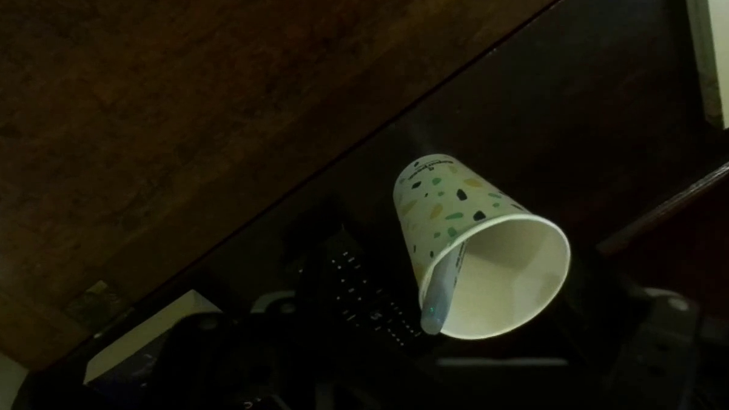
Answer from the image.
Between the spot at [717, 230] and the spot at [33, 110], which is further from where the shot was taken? the spot at [717, 230]
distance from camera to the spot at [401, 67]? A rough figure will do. 0.29 meters
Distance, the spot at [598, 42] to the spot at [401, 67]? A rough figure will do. 0.14 meters
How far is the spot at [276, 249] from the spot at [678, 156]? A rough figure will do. 0.34 meters
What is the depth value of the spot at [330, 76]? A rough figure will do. 0.28 meters
